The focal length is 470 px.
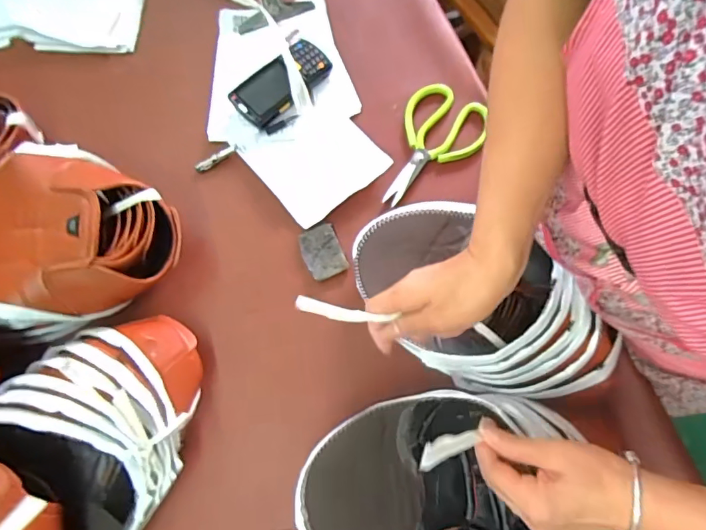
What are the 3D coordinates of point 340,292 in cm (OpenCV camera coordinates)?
(-1.6, 3.4, 58.5)

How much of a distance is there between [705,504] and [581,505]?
0.08 m

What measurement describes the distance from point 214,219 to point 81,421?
28.3cm

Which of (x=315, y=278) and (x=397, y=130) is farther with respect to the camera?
(x=397, y=130)

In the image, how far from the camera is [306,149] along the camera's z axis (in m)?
0.64

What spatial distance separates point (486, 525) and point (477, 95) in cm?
53.6

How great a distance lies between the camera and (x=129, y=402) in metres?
0.47

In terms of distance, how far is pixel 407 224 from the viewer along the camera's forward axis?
1.862 ft

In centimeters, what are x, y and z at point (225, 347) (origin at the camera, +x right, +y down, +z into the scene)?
(-15.5, 9.9, 56.4)

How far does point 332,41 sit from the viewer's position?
0.70 meters

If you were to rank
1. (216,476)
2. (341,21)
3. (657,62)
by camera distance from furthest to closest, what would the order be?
(341,21), (216,476), (657,62)

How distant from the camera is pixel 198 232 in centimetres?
62.1

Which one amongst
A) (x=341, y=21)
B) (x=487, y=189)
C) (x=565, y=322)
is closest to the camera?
(x=487, y=189)

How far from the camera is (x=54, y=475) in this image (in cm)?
49.8

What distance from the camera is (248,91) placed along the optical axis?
642mm

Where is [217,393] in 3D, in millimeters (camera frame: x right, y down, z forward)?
(-157, 148, 539)

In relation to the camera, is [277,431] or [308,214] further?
[308,214]

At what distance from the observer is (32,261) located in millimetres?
489

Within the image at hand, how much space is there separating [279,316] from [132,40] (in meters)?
0.48

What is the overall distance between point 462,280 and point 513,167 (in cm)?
9.8

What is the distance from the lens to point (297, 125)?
65.0 cm

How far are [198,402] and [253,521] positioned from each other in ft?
0.47

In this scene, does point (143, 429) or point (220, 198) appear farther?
point (220, 198)
